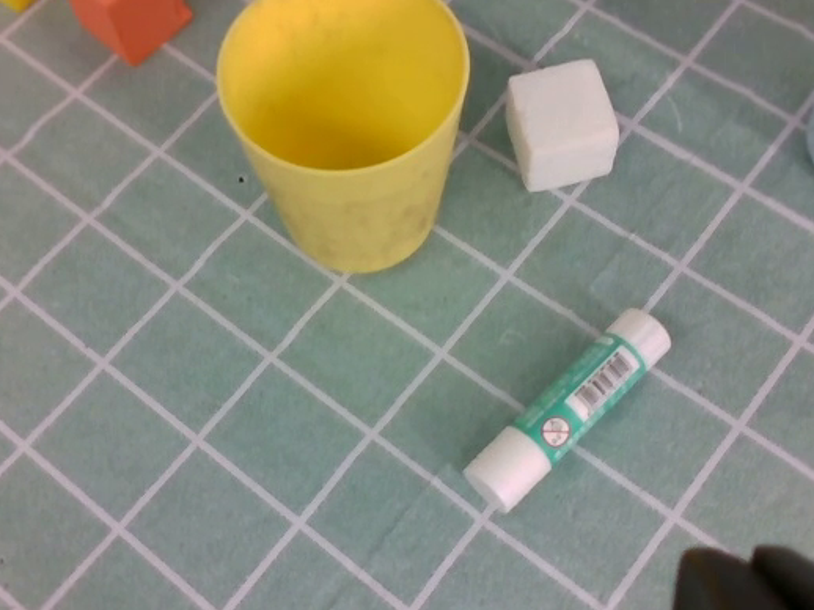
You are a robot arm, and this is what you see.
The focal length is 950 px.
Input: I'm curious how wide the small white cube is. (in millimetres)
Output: 42 millimetres
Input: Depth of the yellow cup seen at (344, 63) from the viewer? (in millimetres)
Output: 372 millimetres
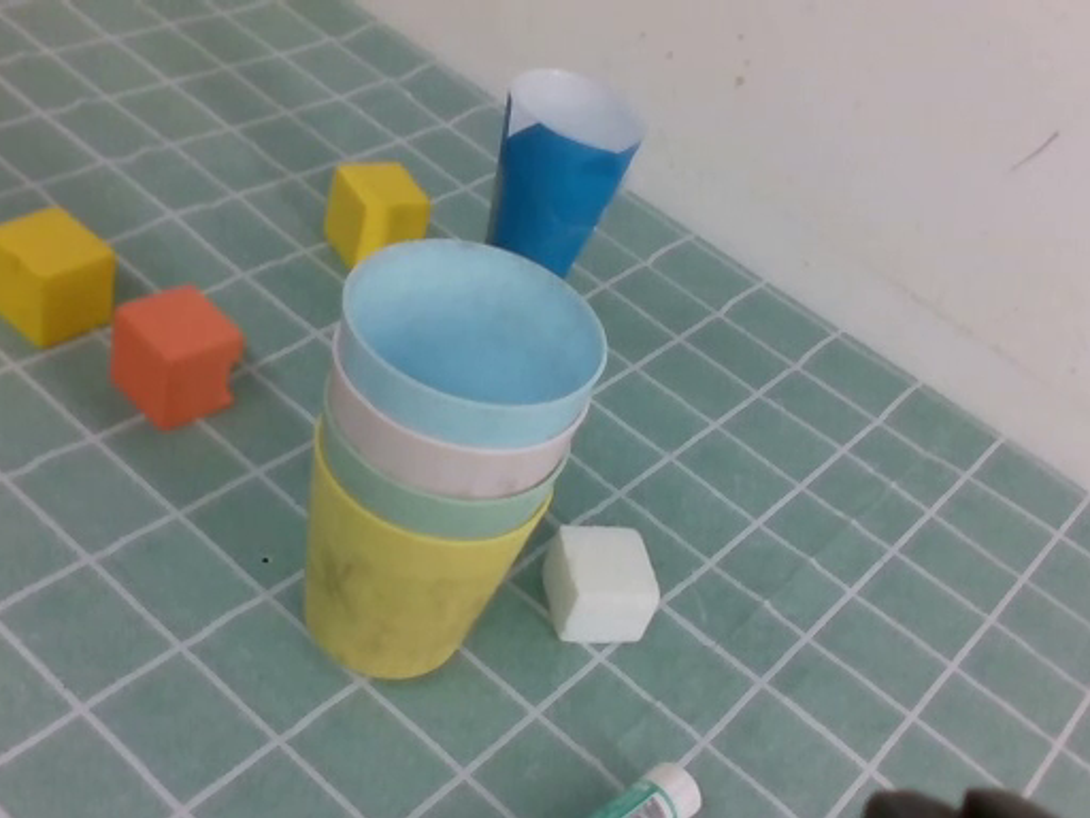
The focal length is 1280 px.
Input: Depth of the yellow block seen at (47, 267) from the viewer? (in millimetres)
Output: 534 millimetres
